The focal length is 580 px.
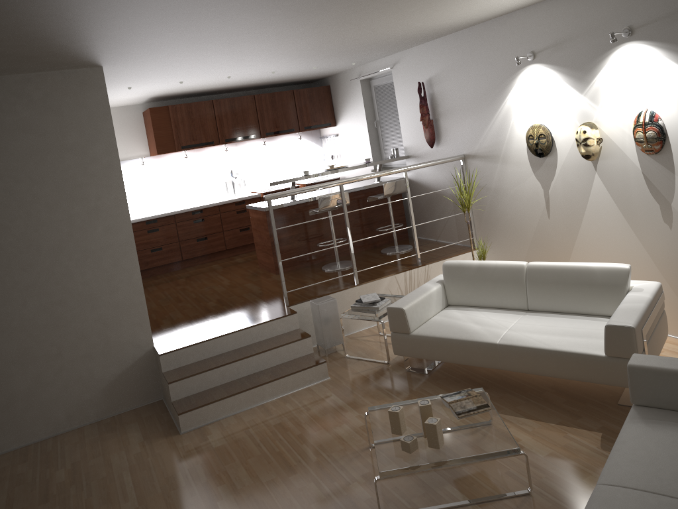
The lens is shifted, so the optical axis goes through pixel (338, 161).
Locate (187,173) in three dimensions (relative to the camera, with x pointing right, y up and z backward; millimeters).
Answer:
(-2242, -182, -8553)

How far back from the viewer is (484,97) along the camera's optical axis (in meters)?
5.89

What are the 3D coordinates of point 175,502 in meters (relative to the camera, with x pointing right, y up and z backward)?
(-0.95, -1.99, -3.38)

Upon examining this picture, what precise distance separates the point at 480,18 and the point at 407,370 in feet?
10.6

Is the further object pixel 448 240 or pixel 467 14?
pixel 448 240

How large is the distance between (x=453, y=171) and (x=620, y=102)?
7.51 ft

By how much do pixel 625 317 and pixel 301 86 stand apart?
670 centimetres

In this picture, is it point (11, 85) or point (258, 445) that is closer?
point (258, 445)

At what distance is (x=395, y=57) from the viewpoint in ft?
23.6

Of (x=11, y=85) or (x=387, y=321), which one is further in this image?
(x=387, y=321)

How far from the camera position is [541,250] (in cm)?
555

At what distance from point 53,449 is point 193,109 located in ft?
15.3

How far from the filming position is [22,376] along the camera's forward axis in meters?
4.42

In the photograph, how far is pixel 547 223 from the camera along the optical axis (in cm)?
542

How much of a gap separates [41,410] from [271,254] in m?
2.83

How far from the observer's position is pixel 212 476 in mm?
3587

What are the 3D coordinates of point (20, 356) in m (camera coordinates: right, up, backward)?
(-2.43, -1.48, -4.41)

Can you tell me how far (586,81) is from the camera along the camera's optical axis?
15.7 ft

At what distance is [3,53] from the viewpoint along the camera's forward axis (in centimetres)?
365

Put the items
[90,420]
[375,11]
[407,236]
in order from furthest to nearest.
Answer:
[407,236]
[90,420]
[375,11]

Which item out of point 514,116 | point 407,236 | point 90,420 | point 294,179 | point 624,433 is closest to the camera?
point 624,433

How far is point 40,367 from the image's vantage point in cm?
447

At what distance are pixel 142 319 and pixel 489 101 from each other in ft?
12.5
